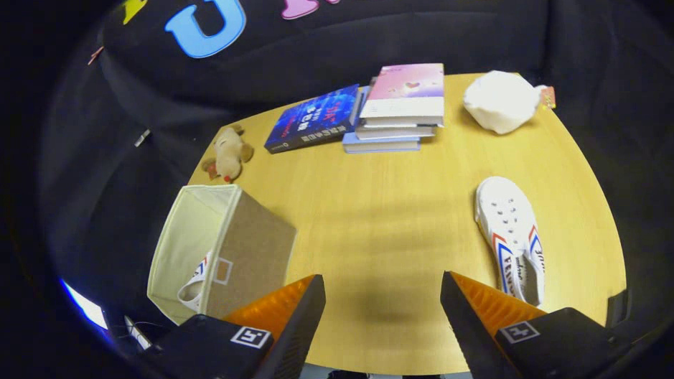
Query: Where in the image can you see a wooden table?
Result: (385, 220)
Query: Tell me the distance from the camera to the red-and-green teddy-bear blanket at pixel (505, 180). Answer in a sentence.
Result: This photo doesn't show any red-and-green teddy-bear blanket.
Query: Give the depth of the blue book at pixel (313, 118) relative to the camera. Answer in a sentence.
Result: I'd estimate 22.0 inches.
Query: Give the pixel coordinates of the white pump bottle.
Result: There isn't a white pump bottle in this view.
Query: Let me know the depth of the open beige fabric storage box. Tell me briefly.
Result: About 11.9 inches from the camera.
